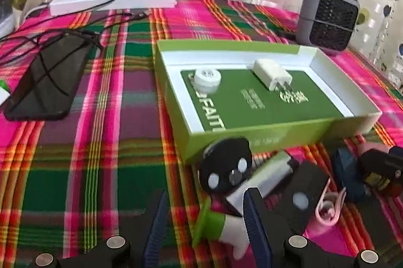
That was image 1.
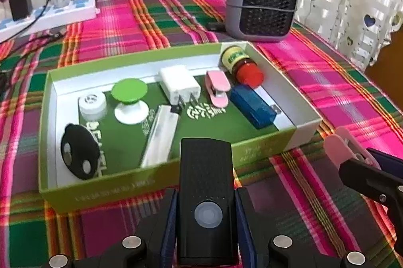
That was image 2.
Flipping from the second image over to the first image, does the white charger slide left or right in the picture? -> right
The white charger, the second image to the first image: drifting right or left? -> right
